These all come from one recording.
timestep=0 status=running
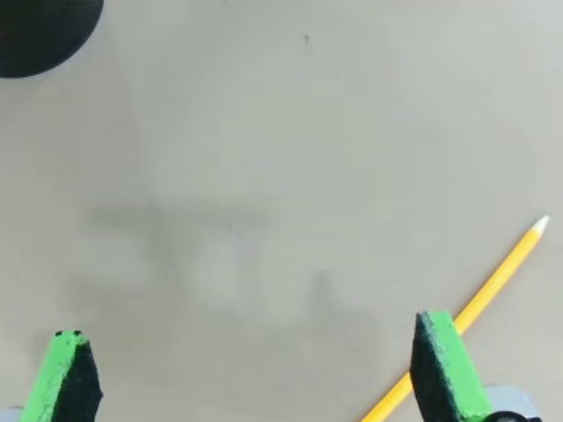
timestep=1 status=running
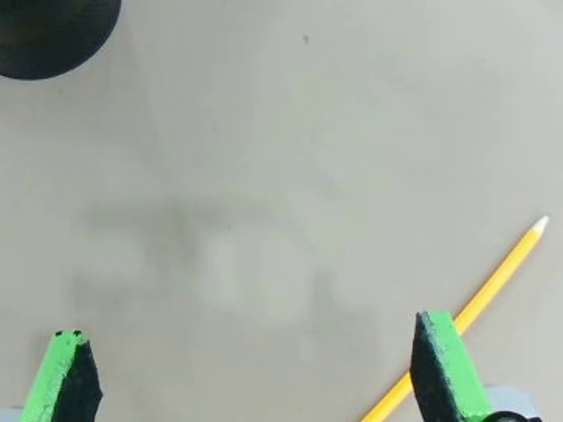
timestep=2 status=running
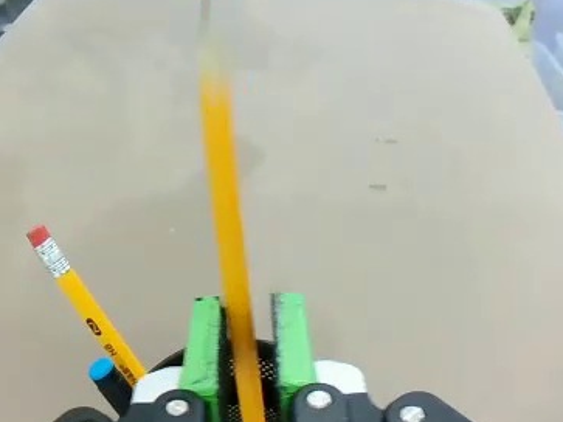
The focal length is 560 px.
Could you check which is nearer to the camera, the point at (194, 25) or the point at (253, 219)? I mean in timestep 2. The point at (253, 219).
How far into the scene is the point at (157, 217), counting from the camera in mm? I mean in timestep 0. Around 242mm.
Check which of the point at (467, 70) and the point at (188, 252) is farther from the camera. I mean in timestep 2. The point at (467, 70).
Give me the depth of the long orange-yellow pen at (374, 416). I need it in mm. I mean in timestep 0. Around 249mm.
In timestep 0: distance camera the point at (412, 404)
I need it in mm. Around 259mm.
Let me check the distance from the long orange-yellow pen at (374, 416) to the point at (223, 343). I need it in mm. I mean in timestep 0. Around 78mm.
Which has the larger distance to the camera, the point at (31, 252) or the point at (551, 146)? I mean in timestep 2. The point at (551, 146).
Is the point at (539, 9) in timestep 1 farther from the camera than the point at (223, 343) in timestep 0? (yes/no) Yes.
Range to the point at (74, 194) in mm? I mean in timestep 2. Around 393mm.
